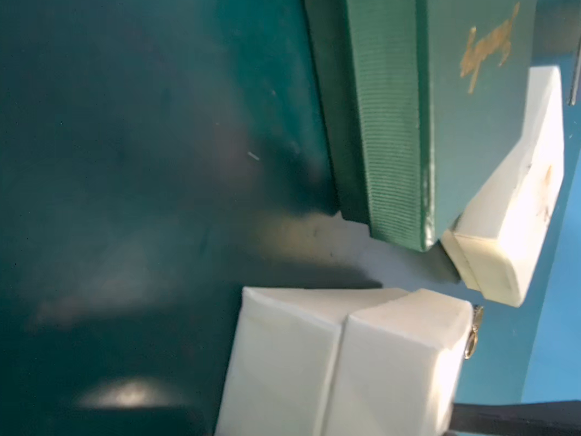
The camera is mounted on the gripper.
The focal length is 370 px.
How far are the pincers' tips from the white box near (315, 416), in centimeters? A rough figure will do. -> about 2 centimeters
